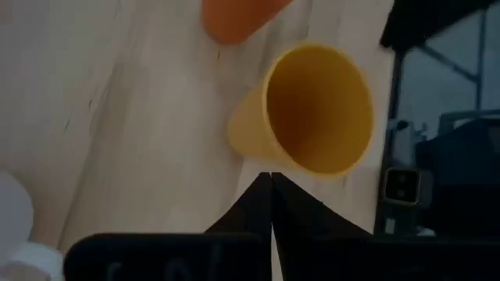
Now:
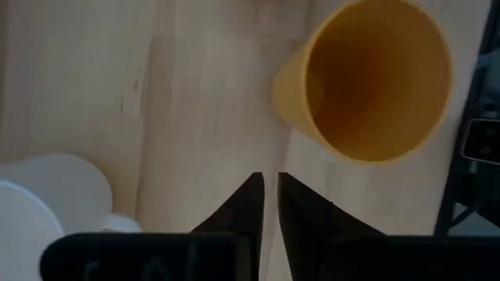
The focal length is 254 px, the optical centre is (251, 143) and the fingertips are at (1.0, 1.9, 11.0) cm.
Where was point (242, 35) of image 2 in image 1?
[204, 75]
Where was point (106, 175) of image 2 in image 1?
[33, 197]
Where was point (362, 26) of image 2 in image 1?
[305, 70]
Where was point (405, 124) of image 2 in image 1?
[340, 149]
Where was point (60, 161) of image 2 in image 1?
out of view
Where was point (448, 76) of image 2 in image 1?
[370, 119]
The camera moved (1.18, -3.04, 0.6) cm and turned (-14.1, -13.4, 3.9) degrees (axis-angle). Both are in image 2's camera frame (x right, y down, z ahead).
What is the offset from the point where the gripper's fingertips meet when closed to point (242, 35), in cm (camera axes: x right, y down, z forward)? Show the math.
Same point in image 1: (204, 75)
Lens distortion: small
Without the rotation = (204, 75) rotated by (14.1, 13.4, -3.9) degrees = (255, 5)
Parallax in y = 5 - 35 = -30 px
Pixels from centre = 5 - 143 = -138 px
Depth = (focal length · move down - pixels from centre · move ahead) / parallax = (254 · (-3.04) - (-138) · 0.6) / (-30) = (-772.16 - (-82.8)) / (-30) = -689.36 / (-30) = 23.0 cm
Right of the camera = (x - centre x) · depth / focal length = (242 - 251) · 23.0 / 254 = -0.8 cm
Down from the camera = (y - centre y) · depth / focal length = (35 - 143) · 23.0 / 254 = -9.8 cm
Offset = (right, down, depth) - fingertips = (-0.8, -9.8, 23.0) - (1.0, 1.9, 11.0) = (-1.8, -11.7, 12.0) cm
Would the fingertips close on that exact spot? no
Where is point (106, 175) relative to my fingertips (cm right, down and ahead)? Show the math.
Same point in image 1: (33, 197)
Lens distortion: small
Without the rotation = (33, 197) rotated by (14.1, 13.4, -3.9) degrees = (125, 141)
Parallax in y = 141 - 175 = -34 px
Pixels from centre = 141 - 143 = -2 px
Depth = (focal length · move down - pixels from centre · move ahead) / parallax = (254 · (-3.04) - (-2) · 0.6) / (-34) = (-772.16 - (-1.2)) / (-34) = -770.96 / (-34) = 22.7 cm
Right of the camera = (x - centre x) · depth / focal length = (106 - 251) · 22.7 / 254 = -13.0 cm
Down from the camera = (y - centre y) · depth / focal length = (175 - 143) · 22.7 / 254 = 2.9 cm
Offset = (right, down, depth) - fingertips = (-13.0, 2.9, 22.7) - (1.0, 1.9, 11.0) = (-14.0, 1.0, 11.7) cm
Would the fingertips close on that exact spot? no
